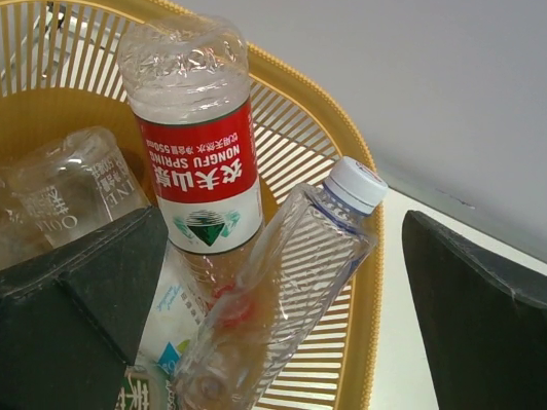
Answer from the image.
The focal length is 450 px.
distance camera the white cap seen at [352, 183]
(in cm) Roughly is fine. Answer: around 23 centimetres
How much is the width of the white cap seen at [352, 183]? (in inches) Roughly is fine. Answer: around 1 inch
